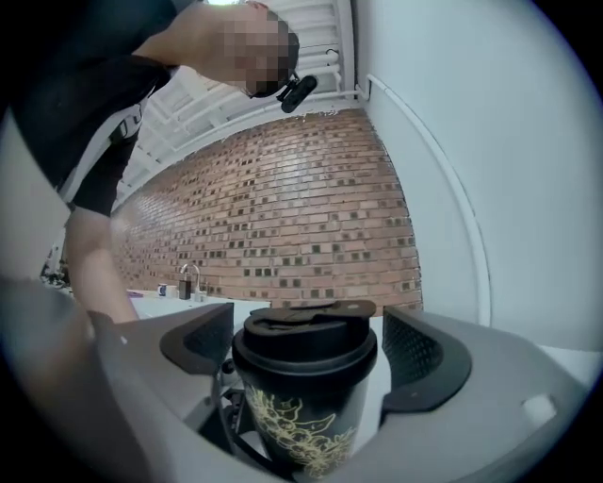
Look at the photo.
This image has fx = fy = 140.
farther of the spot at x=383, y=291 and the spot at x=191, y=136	the spot at x=191, y=136
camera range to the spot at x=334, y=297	692 millimeters
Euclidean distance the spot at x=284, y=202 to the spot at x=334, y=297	635 millimeters
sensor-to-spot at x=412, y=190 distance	661 millimeters
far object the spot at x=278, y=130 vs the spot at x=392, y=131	the spot at x=278, y=130
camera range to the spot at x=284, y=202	891 millimeters
